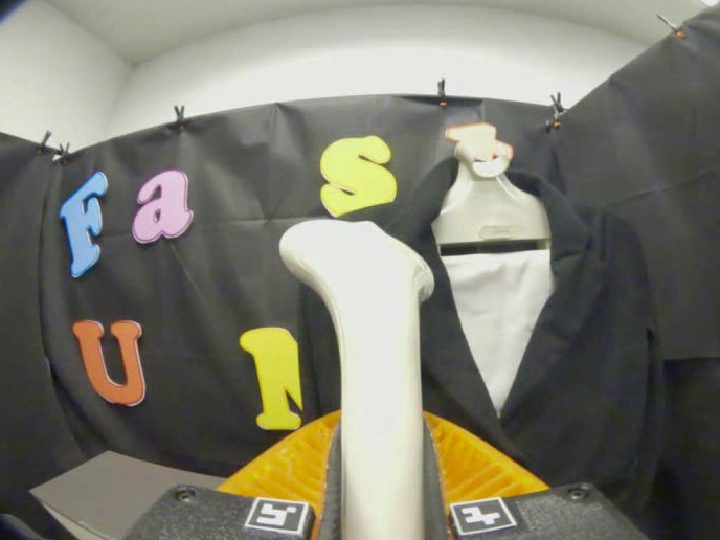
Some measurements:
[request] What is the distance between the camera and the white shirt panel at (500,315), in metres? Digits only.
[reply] 0.309
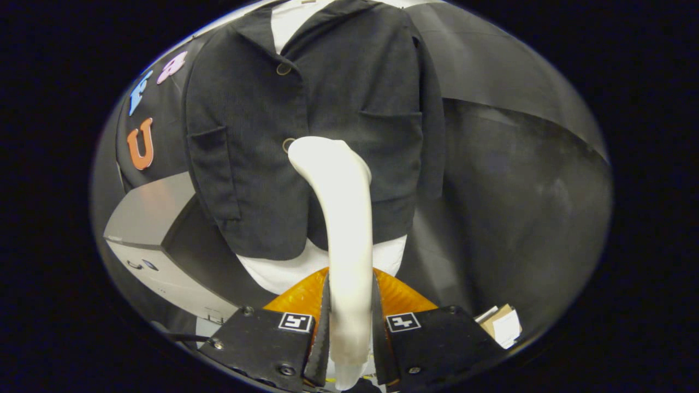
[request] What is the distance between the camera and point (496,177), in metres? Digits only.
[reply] 0.360
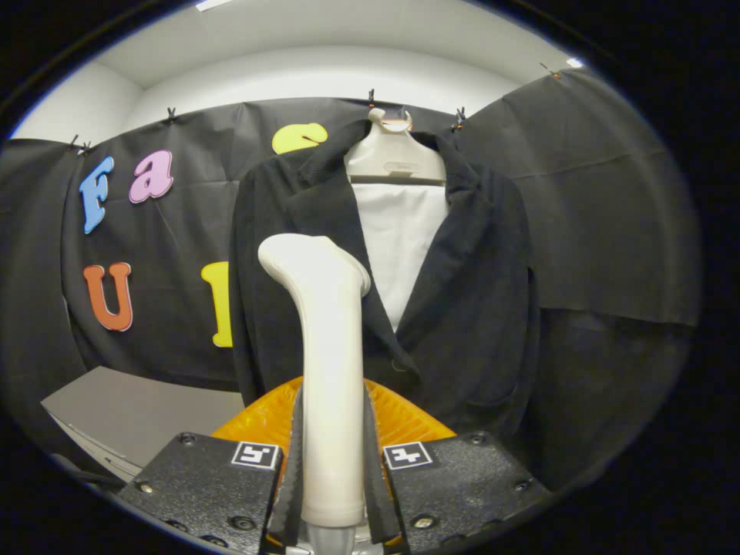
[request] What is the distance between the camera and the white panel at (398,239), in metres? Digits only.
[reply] 0.276
